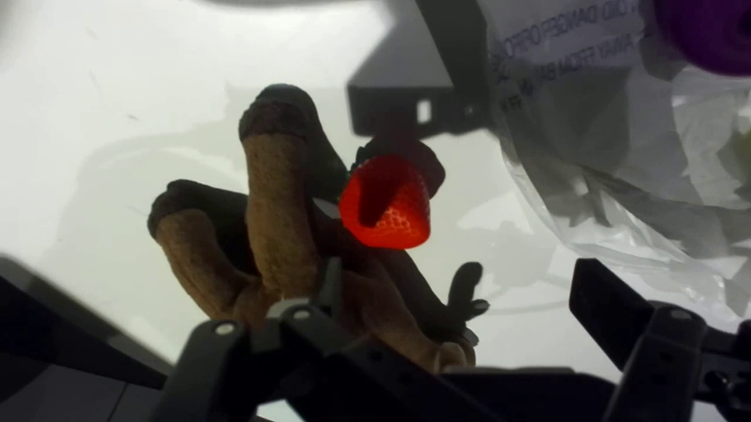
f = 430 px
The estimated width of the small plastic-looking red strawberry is 4.2 cm.
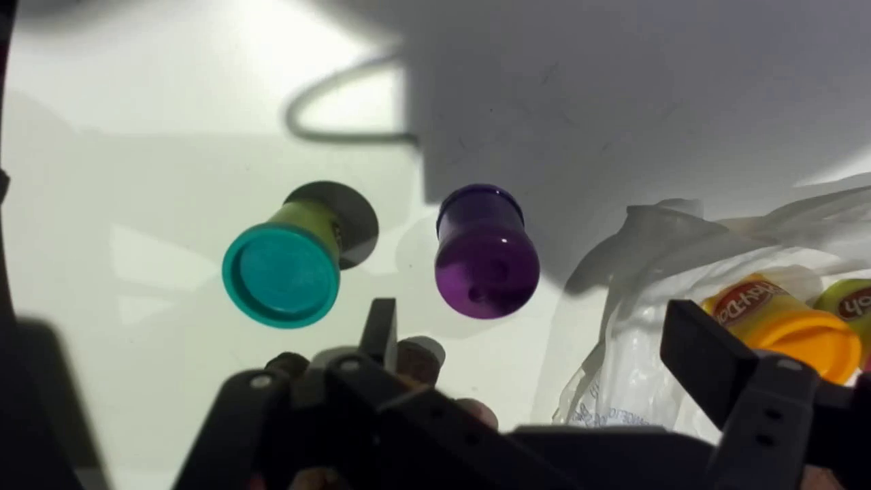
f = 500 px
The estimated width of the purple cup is 4.2 cm.
